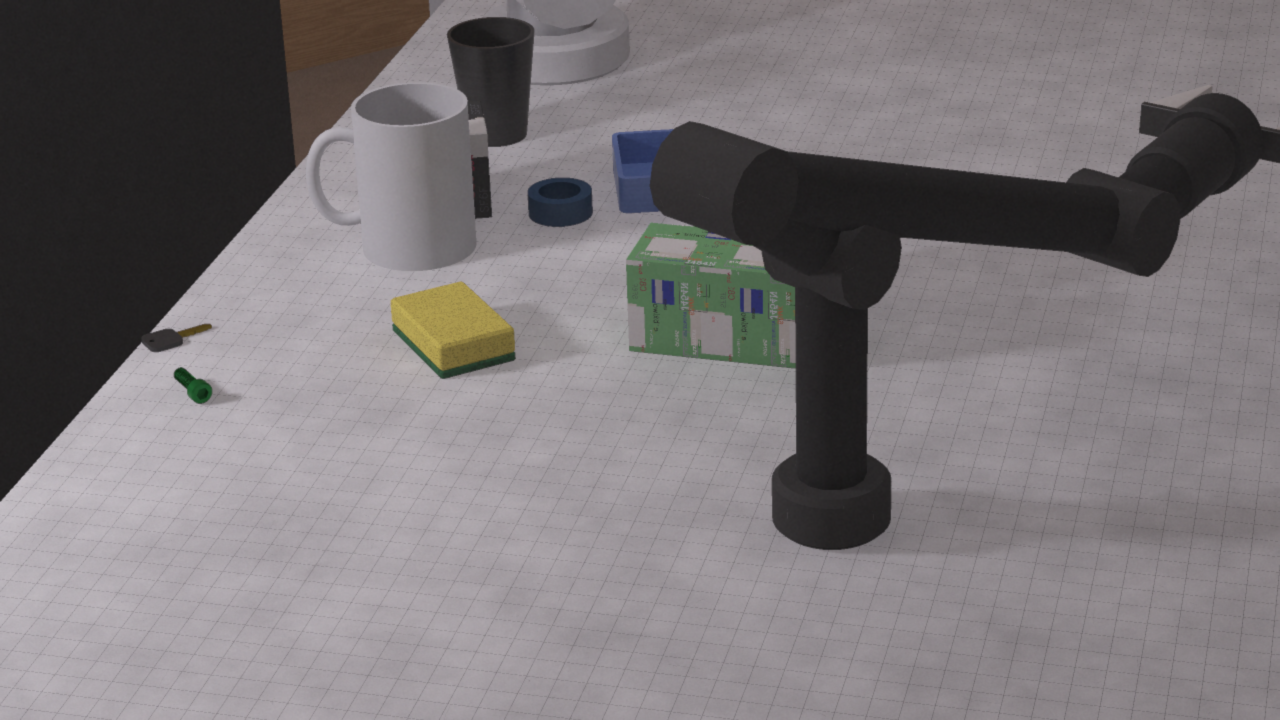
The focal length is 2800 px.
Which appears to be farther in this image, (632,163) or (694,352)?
(632,163)

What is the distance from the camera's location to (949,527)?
170.0 cm

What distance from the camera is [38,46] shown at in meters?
2.408

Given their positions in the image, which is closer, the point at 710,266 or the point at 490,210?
the point at 710,266

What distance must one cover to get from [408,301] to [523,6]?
19.02 inches

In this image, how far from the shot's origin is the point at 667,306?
189.4 centimetres

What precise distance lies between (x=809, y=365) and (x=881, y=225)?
0.099 meters

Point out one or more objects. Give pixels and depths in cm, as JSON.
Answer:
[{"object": "box", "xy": [707, 299], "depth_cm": 188.3}, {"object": "bolt", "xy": [193, 386], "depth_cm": 186.4}]

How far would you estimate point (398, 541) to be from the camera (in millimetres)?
1706

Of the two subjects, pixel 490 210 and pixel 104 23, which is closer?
pixel 490 210

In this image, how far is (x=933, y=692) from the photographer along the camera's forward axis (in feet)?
5.071

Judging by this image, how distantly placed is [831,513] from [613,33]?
0.800 meters

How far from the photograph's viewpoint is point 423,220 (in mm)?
2025

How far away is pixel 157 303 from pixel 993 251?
0.981m

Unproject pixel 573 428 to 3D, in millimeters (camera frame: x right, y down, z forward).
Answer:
(-43, 45, 1825)

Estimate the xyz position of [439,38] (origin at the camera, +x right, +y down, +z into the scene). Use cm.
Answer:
(-17.6, -28.2, 245.9)

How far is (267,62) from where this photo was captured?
2926mm

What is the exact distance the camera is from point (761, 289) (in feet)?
6.127
